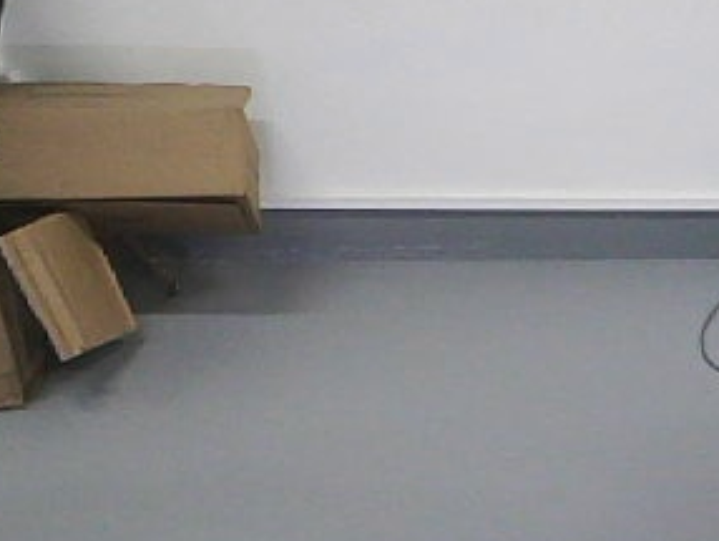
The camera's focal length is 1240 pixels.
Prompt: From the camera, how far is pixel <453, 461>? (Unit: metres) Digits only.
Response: 1.77

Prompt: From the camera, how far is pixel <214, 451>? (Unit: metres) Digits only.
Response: 1.82

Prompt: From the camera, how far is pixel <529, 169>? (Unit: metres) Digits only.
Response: 2.32

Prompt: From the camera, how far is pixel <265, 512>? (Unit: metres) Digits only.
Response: 1.68

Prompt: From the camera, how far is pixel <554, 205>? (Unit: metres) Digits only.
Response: 2.34

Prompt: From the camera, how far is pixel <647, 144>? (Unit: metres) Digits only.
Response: 2.28

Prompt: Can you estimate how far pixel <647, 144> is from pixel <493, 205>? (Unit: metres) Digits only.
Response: 0.31

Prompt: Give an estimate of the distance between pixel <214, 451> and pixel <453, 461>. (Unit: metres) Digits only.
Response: 0.35

